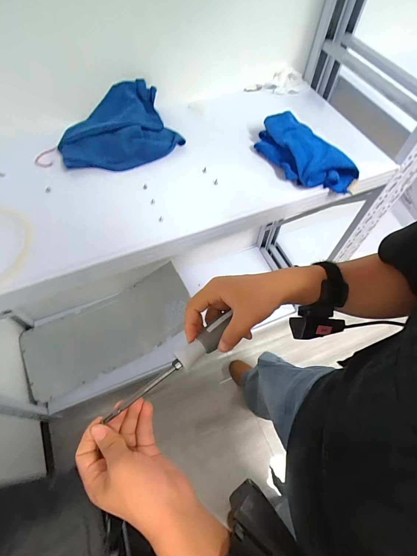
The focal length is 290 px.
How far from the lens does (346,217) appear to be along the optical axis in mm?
1442

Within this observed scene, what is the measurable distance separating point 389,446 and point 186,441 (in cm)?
153.3

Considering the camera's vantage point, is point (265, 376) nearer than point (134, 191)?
No

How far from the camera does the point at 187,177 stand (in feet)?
1.989

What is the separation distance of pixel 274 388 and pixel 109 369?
696mm

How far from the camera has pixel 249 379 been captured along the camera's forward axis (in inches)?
42.68

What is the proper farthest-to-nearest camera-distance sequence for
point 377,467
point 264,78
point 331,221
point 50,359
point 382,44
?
point 331,221, point 50,359, point 264,78, point 382,44, point 377,467

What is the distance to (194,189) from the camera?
590 millimetres

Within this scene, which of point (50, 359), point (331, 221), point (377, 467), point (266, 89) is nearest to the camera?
point (377, 467)

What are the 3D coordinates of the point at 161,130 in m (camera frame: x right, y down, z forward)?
(-0.101, -0.320, 0.636)

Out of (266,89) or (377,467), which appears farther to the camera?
(266,89)

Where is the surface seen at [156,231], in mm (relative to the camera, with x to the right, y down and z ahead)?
(-96, -86, 538)

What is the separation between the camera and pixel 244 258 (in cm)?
150.8

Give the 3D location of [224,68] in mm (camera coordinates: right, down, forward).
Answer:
(48, -626, 876)

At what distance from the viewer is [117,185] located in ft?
1.923

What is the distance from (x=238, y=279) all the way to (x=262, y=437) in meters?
1.058

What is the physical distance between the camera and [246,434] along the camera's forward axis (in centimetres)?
115.3

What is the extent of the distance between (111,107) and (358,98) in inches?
30.12

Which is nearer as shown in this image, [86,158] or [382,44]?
[86,158]

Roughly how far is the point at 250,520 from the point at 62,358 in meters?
1.058

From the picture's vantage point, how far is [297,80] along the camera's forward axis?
79.6cm

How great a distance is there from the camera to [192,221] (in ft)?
1.793

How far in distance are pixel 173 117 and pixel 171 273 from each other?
24.48 inches
